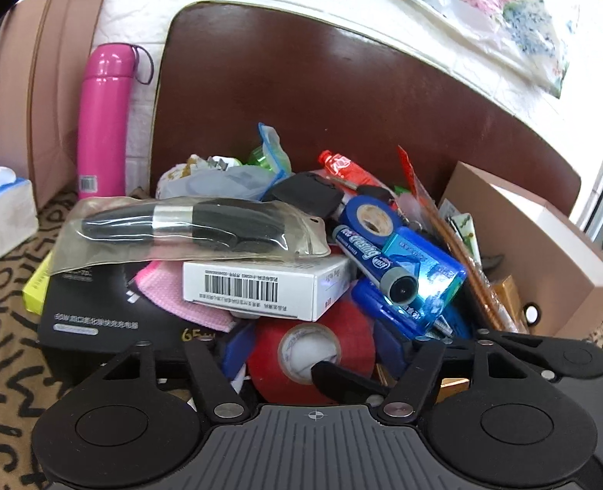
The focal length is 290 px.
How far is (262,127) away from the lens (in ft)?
0.85

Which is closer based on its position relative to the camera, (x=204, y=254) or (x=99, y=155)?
(x=204, y=254)

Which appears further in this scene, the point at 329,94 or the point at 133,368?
the point at 329,94

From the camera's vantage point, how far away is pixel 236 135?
12.38 inches

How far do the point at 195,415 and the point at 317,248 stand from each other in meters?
0.10

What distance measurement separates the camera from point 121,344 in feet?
0.34

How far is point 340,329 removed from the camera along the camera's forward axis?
0.481 feet

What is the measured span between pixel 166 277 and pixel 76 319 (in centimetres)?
5.0

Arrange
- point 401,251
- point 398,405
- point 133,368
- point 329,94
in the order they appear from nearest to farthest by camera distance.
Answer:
point 398,405, point 133,368, point 401,251, point 329,94

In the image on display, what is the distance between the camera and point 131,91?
0.827 feet

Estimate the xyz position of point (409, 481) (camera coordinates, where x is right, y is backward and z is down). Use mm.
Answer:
(19, -36, 42)

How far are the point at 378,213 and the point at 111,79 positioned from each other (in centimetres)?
31.1

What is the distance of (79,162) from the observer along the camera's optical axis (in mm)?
243

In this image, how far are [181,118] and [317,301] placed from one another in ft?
0.94

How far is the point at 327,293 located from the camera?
0.12m

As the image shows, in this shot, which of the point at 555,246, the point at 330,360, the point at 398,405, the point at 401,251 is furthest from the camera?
the point at 555,246

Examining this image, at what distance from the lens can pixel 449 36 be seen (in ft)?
0.95

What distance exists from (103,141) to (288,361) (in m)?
0.29

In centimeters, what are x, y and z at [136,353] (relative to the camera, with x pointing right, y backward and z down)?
(-5.7, -8.2, 3.6)

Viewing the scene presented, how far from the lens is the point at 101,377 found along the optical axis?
0.06m

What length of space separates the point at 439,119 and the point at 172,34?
354 millimetres

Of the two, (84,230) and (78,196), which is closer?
(84,230)

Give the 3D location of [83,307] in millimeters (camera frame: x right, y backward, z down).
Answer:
(-100, -102, 27)
